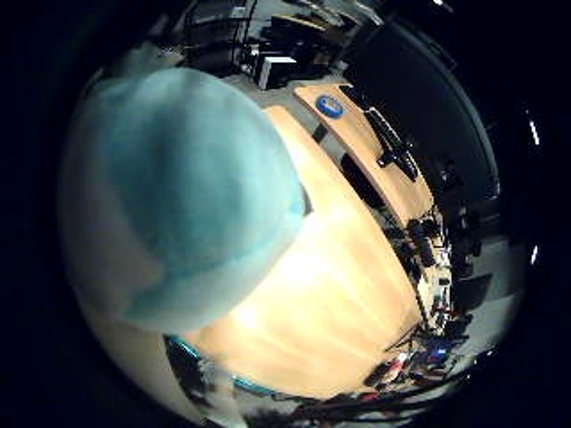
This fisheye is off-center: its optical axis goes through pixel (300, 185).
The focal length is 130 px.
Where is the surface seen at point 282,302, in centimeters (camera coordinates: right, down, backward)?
(-3.9, 28.1, -29.9)

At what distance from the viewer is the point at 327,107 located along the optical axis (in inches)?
17.45

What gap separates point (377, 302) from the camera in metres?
0.385

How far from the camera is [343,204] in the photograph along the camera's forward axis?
44.7 cm

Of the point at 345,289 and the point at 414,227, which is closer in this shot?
the point at 345,289

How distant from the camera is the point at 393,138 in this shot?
1.842 feet

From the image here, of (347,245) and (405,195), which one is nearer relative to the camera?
(347,245)

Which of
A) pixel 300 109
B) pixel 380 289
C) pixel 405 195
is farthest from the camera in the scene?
pixel 300 109

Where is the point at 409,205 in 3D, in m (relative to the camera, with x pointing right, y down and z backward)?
(0.520, 0.040, -0.503)

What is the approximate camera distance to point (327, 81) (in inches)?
83.37

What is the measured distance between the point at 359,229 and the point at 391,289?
343 millimetres

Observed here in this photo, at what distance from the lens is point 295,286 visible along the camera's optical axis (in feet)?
1.060

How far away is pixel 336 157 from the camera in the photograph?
58.84 inches

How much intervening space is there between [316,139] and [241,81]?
5.246 feet

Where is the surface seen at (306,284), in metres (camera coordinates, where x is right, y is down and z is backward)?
(0.024, 0.243, -0.333)

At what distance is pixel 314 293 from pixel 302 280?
58 mm

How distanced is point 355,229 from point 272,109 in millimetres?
554

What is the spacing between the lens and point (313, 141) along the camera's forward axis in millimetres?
484

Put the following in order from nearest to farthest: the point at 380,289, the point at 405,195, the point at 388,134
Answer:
the point at 380,289, the point at 405,195, the point at 388,134

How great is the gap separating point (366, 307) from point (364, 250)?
228 mm

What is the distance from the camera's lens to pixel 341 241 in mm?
405

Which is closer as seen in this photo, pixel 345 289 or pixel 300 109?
pixel 345 289

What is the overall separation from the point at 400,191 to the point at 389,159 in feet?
0.540
